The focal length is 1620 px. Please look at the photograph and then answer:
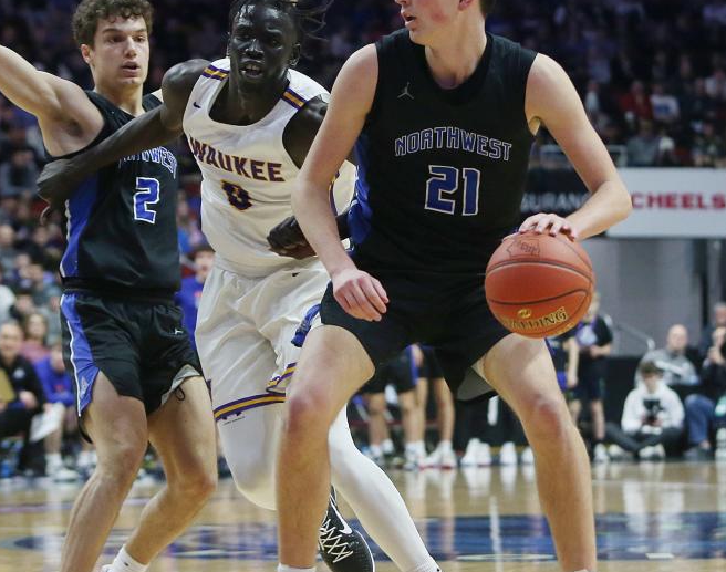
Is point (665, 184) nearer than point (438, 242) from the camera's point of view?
No

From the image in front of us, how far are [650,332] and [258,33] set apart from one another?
54.6ft

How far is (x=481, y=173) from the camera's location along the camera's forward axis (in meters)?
4.48

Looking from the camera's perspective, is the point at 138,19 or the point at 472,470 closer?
the point at 138,19

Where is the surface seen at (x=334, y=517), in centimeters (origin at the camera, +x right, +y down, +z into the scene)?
(-9, 75, 529)

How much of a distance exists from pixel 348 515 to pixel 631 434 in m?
7.17

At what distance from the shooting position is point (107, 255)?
530cm

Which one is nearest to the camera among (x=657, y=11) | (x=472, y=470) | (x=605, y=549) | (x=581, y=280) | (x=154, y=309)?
(x=581, y=280)

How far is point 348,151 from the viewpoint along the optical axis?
4.51 meters

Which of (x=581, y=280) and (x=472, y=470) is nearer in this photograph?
(x=581, y=280)

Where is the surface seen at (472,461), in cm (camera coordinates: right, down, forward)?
(106, 171, 1572)

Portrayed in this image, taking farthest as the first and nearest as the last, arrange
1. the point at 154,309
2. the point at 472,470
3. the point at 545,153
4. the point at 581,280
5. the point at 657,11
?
the point at 657,11 → the point at 545,153 → the point at 472,470 → the point at 154,309 → the point at 581,280

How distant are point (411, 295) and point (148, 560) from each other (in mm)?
1476

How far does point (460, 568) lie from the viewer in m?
6.92

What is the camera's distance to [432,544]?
7.95m

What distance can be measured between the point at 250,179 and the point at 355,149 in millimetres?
713

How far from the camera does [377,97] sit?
177 inches

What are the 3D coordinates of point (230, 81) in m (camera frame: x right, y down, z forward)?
(-0.42, -0.65, 5.14)

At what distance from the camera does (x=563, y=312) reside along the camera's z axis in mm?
4098

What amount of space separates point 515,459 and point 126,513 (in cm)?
636

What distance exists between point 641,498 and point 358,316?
22.9 feet

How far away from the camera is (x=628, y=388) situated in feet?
60.1

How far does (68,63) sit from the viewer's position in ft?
72.8
